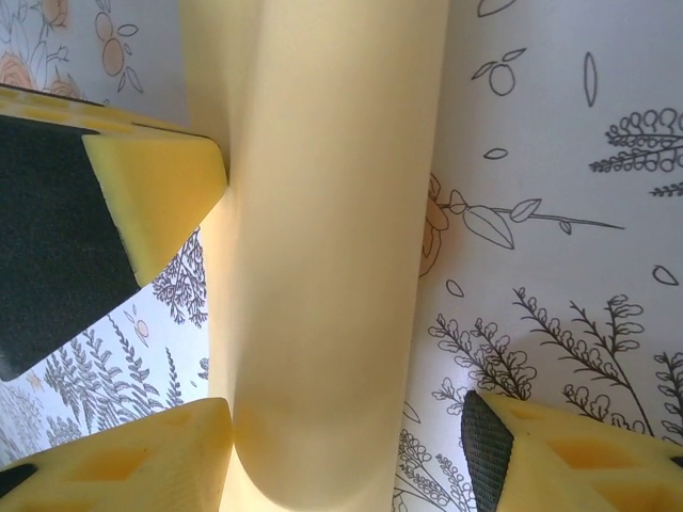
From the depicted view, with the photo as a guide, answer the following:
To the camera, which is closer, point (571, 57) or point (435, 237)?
point (571, 57)

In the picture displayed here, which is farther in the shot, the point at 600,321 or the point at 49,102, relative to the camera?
the point at 49,102

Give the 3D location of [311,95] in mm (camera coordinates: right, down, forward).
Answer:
(-7, -32, 84)

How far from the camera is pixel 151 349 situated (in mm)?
172

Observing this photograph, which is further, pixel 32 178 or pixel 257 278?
pixel 257 278

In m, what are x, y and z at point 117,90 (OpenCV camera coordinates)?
(-0.078, -0.057, 0.142)

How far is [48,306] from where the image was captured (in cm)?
8.3

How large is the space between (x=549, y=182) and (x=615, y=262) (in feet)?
0.061

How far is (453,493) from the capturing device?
0.349ft

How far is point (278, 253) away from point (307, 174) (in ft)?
0.063

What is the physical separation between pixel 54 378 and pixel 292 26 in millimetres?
252

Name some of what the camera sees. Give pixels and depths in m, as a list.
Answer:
- paper (331, 245): 0.088 m

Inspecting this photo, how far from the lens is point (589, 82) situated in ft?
0.230

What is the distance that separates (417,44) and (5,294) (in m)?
0.092

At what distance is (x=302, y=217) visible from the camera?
89 millimetres

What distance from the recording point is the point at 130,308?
173 millimetres

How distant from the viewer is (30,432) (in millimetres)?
293

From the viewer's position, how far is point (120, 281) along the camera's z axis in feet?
0.291
